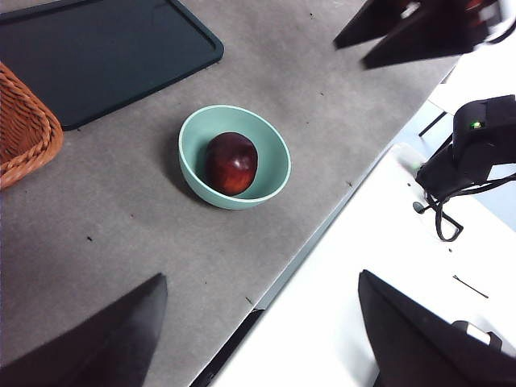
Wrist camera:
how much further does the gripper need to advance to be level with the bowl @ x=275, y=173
around 286 millimeters
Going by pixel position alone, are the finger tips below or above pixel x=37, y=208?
below
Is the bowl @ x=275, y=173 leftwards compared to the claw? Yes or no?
no
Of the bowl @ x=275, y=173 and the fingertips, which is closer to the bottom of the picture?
the fingertips
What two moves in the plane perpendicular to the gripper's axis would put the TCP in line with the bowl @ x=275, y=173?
right 11 millimeters and down 51 millimeters
